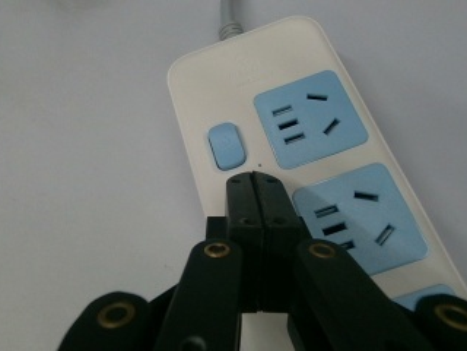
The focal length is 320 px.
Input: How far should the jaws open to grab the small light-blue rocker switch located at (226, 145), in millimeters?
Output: 12 mm
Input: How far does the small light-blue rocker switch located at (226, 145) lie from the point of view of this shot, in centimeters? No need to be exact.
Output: 12 cm
